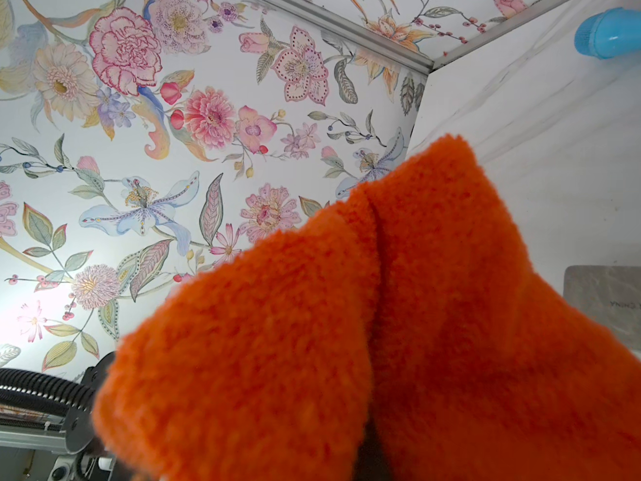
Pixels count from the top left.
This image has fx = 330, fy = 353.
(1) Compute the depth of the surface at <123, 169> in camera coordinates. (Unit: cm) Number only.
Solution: 72.2
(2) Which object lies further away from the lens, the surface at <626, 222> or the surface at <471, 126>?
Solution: surface at <471, 126>
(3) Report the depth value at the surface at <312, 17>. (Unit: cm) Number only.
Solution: 74.2
